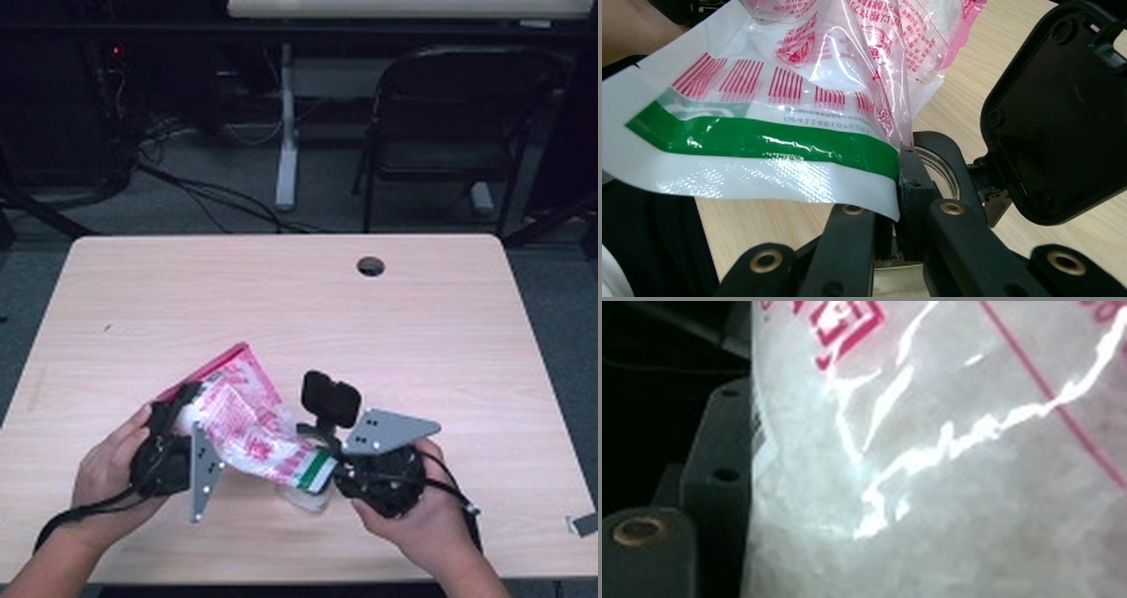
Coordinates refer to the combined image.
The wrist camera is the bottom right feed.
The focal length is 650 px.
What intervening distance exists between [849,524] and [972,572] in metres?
0.015

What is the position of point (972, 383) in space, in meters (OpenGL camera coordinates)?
(0.011, 0.007, -0.069)

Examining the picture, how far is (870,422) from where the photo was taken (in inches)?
2.93

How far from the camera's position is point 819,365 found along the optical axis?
8.2 centimetres

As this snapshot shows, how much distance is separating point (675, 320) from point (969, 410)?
162.5cm

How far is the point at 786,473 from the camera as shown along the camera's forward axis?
0.079 metres

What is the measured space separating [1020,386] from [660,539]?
43mm

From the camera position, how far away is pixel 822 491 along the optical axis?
0.075m

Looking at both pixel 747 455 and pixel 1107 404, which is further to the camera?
pixel 747 455

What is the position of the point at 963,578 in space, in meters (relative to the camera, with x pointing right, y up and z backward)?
(0.010, -0.013, -0.065)

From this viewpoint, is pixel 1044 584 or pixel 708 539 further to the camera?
pixel 708 539

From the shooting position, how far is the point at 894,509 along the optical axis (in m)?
0.070

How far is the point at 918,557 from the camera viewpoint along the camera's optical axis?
0.221ft

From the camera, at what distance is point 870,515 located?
0.071 meters

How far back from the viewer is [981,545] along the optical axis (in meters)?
0.065

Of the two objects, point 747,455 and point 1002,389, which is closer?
point 1002,389
